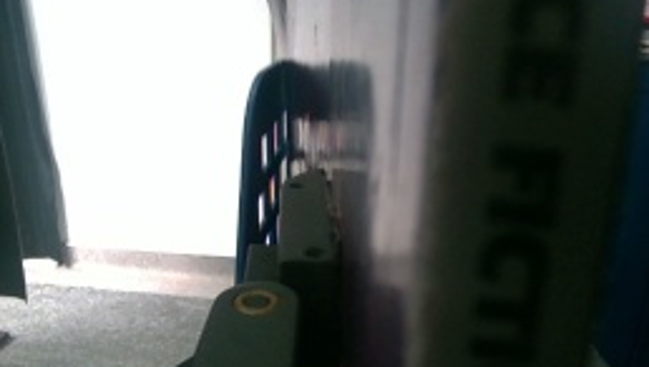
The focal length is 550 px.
Of the surface at column 630, row 277 and the surface at column 46, row 13, which one is farther from the camera? Tell me briefly.
The surface at column 46, row 13.

Who's farther from the camera here, the surface at column 318, row 275 or the surface at column 96, row 134? Answer in a sentence.
The surface at column 96, row 134 is further.

Is distance camera to the surface at column 232, row 69 smaller than 1 meter? (Y/N)
N

whether the surface at column 303, row 267 is farther from the viewer than the surface at column 222, row 255
(Y/N)
N

